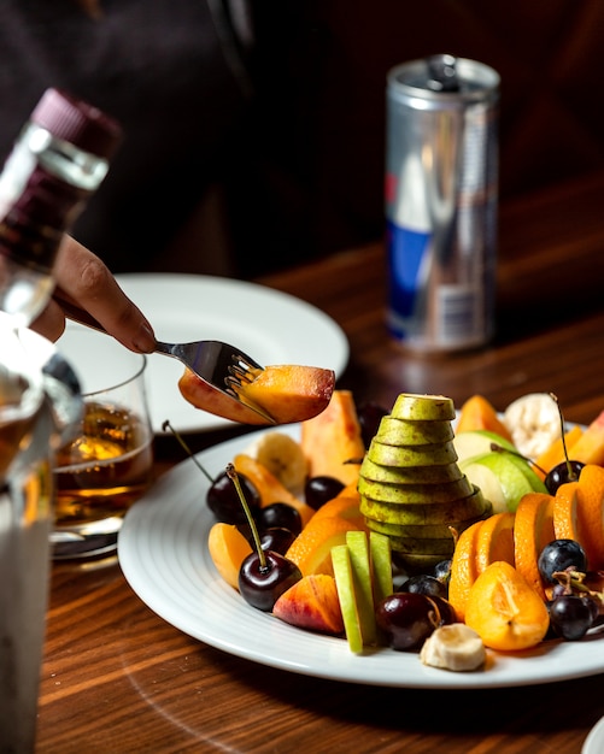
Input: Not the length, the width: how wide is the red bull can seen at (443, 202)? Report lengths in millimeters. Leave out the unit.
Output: 53
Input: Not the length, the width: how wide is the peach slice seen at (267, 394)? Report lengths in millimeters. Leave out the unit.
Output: 21
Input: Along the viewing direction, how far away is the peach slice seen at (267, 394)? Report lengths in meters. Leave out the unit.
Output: 0.689
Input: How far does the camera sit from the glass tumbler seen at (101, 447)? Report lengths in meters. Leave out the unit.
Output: 0.733
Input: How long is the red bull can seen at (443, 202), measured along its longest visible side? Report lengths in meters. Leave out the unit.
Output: 0.144
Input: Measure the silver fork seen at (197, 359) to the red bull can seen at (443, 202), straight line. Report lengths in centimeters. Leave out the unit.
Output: 25.9
